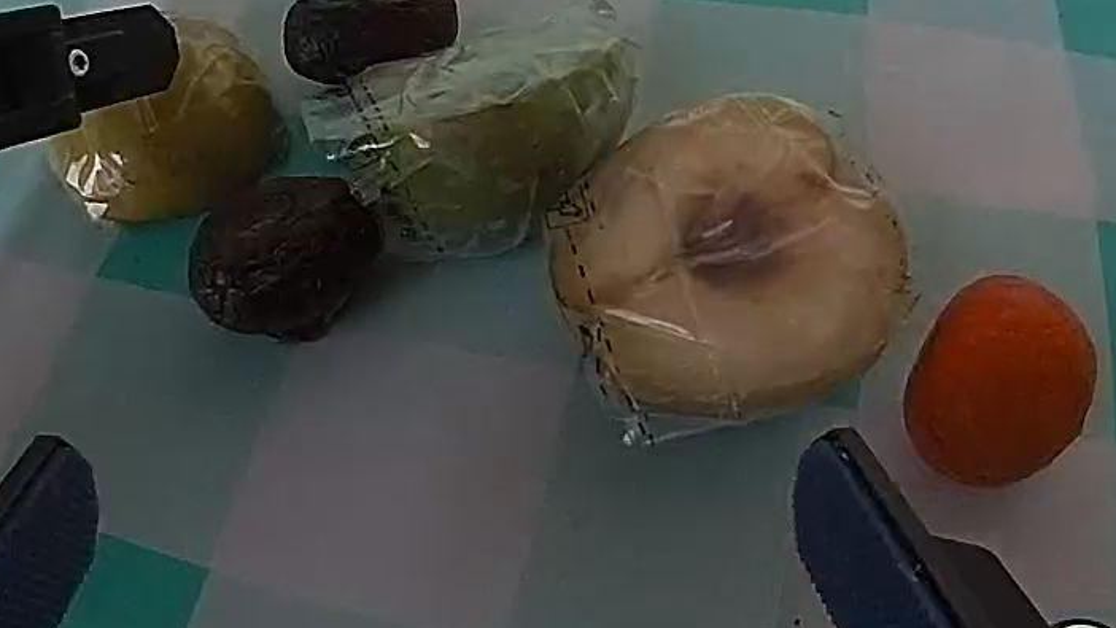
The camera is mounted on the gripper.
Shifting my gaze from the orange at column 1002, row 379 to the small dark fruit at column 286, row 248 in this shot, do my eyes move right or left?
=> Left.
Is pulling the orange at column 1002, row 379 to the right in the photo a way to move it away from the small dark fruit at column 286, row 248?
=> Yes.
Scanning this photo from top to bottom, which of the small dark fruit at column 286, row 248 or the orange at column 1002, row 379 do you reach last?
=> The orange.
